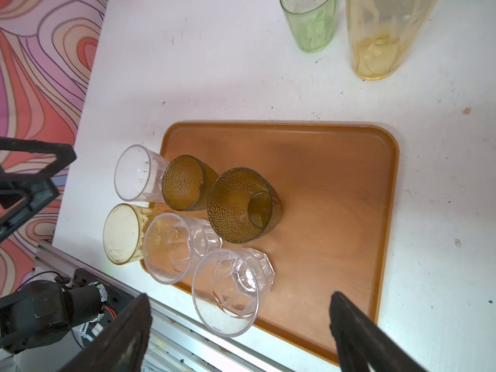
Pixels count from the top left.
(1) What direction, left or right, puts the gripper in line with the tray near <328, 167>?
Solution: right
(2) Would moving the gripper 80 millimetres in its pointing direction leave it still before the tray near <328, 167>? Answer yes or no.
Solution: yes
